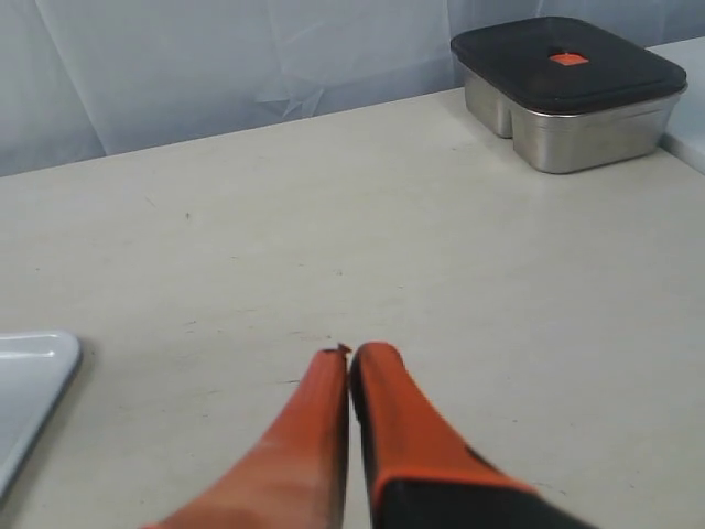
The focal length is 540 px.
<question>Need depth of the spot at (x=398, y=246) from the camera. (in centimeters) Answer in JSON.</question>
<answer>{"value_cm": 43.1}</answer>
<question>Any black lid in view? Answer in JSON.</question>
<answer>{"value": true}</answer>
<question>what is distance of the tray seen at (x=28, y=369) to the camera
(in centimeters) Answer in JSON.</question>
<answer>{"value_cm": 37.4}</answer>
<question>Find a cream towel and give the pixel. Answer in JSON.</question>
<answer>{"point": null}</answer>
